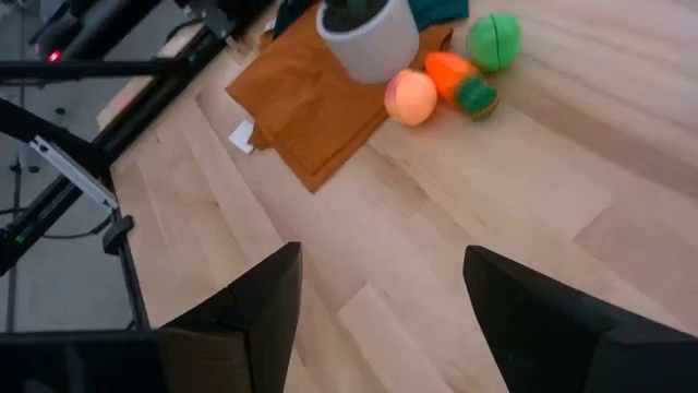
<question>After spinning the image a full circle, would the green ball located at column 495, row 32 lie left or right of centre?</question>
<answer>right</answer>
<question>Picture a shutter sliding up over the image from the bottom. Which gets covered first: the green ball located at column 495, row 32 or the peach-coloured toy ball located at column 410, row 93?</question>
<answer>the peach-coloured toy ball</answer>
